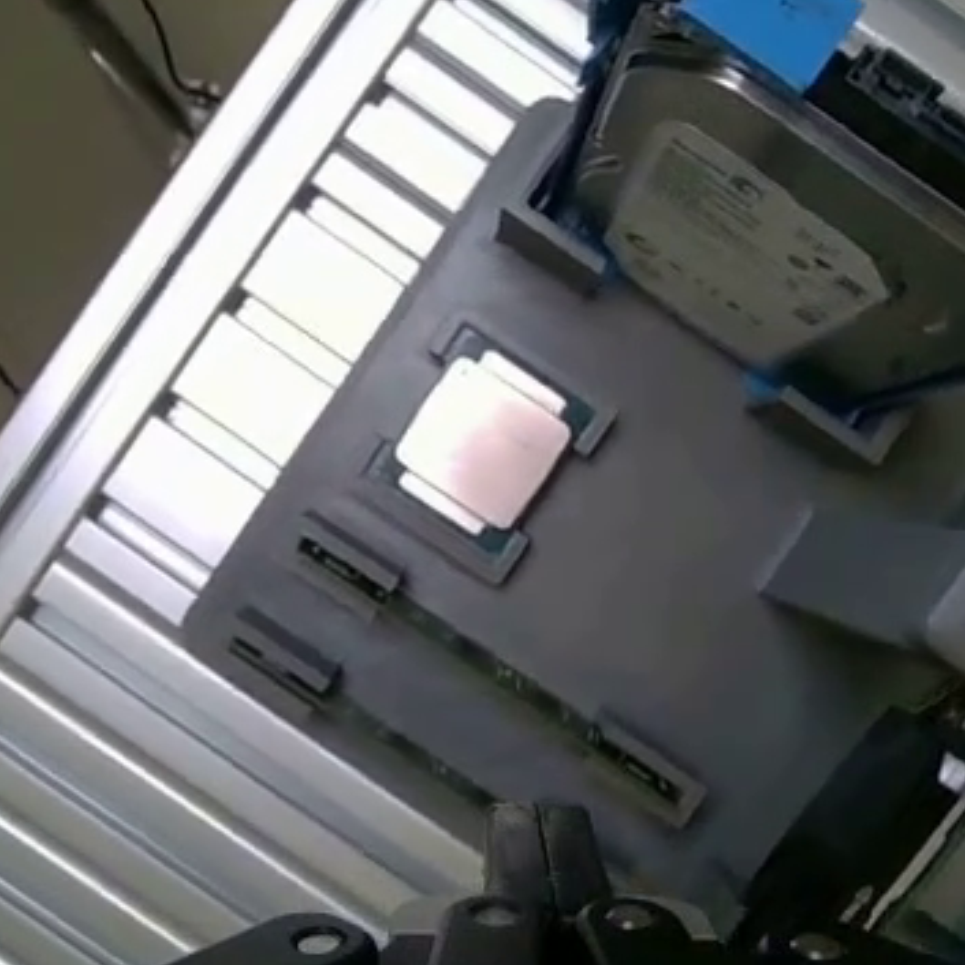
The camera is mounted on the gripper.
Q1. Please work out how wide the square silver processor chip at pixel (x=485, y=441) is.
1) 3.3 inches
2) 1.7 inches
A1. 2) 1.7 inches

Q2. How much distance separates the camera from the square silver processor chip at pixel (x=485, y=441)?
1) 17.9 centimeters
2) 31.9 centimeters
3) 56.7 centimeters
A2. 2) 31.9 centimeters

